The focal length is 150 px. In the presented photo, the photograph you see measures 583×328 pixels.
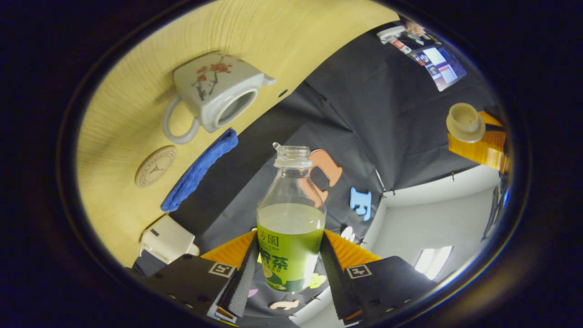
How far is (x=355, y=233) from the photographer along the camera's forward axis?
3.596 ft

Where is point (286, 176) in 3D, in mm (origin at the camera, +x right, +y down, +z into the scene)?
(-5, 7, 112)

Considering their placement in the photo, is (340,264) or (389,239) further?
(389,239)

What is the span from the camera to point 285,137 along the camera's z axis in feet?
2.564

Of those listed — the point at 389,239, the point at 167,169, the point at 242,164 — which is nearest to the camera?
the point at 167,169

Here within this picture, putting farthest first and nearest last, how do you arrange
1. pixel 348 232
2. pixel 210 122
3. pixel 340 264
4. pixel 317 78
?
pixel 348 232, pixel 317 78, pixel 210 122, pixel 340 264

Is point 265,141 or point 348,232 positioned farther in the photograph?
point 348,232

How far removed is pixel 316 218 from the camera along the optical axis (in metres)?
0.106

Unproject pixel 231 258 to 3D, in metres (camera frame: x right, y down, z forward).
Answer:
(-0.043, 0.072, 0.076)

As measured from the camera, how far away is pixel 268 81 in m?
0.129

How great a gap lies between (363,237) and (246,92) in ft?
5.112

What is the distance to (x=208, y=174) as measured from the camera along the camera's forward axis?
0.561 metres

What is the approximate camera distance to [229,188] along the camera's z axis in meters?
0.597

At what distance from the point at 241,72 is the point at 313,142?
2.701 ft

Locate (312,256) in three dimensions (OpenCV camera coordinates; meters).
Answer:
(0.018, 0.091, 0.108)

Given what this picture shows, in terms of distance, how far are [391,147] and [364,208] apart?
0.651 metres

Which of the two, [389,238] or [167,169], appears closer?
[167,169]

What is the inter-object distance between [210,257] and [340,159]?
1039 mm

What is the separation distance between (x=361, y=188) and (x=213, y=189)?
112.7cm

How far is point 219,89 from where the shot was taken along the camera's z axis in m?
0.077

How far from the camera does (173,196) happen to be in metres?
0.350

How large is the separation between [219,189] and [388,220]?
2535 mm

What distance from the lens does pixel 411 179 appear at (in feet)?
3.721
